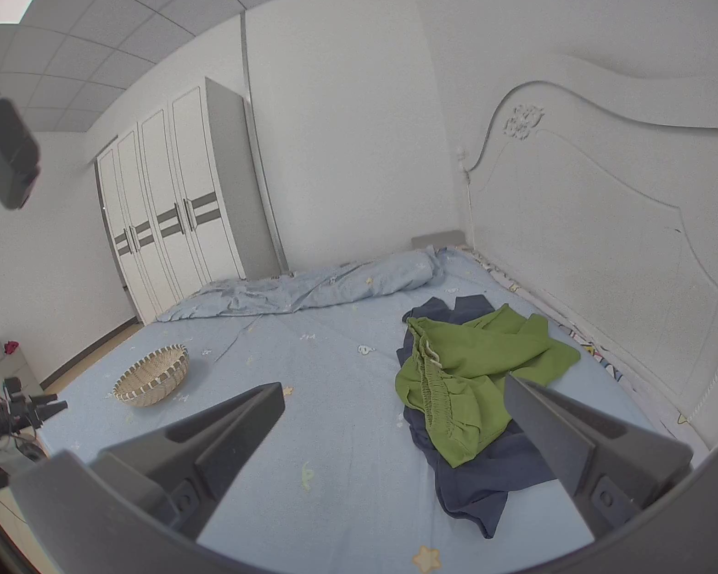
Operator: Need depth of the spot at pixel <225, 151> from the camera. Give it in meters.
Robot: 1.454m.
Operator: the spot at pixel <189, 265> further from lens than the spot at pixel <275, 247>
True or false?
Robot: False.
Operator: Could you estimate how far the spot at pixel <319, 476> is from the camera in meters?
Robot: 0.332m.
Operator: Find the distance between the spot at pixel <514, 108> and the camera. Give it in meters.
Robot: 0.491m.
